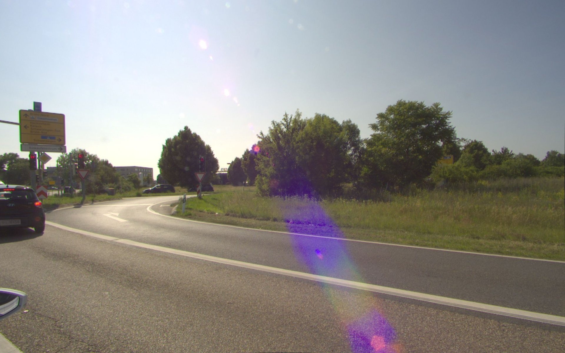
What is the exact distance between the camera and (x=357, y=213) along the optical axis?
12705 mm

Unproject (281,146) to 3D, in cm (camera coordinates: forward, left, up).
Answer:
(2403, 12, 288)

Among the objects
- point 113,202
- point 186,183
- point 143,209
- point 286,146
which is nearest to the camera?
point 143,209

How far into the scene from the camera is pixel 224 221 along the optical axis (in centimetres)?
1135

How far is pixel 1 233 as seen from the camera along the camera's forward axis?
28.5 feet

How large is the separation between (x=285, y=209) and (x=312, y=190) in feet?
44.2

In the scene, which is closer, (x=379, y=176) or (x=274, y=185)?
(x=274, y=185)

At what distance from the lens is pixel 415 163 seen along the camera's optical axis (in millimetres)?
30620

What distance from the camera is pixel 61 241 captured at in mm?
7548

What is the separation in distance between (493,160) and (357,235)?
58.4 m

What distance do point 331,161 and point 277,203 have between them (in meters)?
8.29

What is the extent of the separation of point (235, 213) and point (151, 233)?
5094mm

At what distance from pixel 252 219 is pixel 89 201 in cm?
1527

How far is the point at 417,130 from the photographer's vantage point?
27.1 m

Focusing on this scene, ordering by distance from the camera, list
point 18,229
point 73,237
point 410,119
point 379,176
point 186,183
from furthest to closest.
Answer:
1. point 186,183
2. point 410,119
3. point 379,176
4. point 18,229
5. point 73,237

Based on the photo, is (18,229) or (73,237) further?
(18,229)

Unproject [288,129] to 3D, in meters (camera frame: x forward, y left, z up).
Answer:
(24.58, -0.47, 4.29)

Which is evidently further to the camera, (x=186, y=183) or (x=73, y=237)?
(x=186, y=183)

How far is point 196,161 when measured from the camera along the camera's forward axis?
46.2m

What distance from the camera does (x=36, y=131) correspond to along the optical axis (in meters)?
20.5

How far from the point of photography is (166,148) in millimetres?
47509

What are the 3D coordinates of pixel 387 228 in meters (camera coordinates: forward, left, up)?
(9.83, -3.55, -1.53)

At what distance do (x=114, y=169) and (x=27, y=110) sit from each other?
63.5 metres
